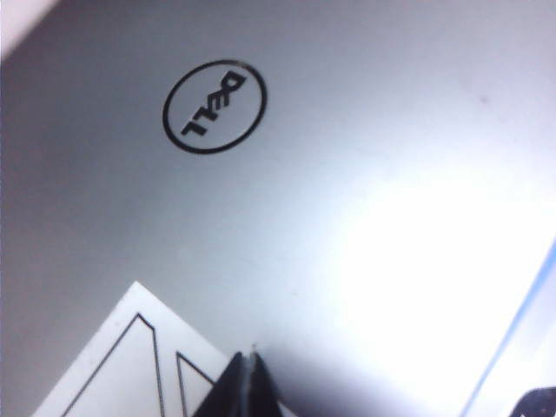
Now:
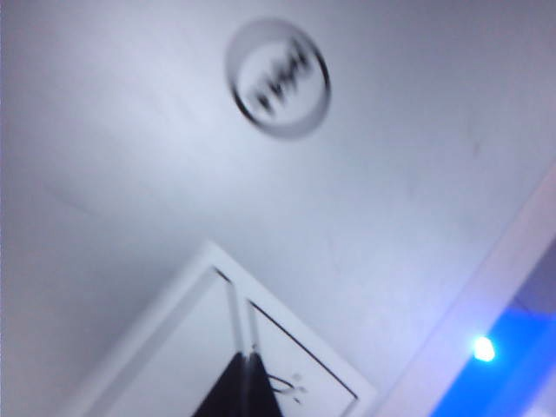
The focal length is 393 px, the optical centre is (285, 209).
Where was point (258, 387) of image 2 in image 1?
on the gripper
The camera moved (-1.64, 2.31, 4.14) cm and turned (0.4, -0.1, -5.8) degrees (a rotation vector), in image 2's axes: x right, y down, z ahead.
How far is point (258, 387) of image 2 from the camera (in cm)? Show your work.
In image 1: it moves with the camera, so can't triangulate
Depth ~ 8.2 cm
